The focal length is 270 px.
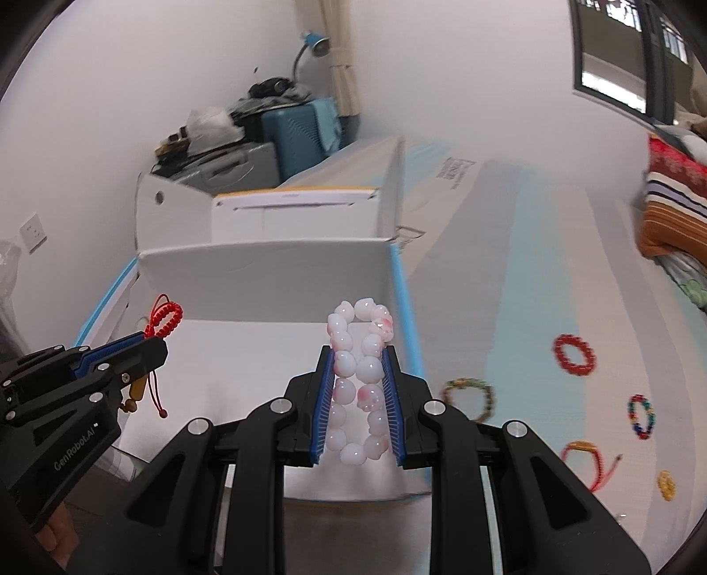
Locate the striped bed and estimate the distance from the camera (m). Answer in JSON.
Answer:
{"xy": [530, 273], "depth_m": 0.430}

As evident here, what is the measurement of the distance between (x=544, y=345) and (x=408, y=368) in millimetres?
254

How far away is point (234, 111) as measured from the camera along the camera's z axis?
0.78 meters

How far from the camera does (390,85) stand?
0.96 m

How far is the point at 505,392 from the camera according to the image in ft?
0.83

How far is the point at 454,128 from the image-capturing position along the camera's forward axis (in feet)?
3.15

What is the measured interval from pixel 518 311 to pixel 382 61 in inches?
46.31

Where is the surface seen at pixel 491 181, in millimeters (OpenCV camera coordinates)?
(436, -358, 787)

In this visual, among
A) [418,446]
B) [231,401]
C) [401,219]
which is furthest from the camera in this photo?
[401,219]

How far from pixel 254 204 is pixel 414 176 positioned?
0.54 m

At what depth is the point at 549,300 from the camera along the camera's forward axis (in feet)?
1.22

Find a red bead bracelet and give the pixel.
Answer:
(574,354)

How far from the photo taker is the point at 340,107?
3.247 ft

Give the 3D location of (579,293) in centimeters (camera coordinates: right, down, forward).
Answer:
(40.5, 0.9, 38.5)

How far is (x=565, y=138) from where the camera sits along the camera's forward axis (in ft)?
2.40

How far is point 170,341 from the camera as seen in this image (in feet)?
1.03

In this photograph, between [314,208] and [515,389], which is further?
[314,208]

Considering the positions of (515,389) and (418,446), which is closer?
(418,446)

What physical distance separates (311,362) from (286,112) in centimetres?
90.3
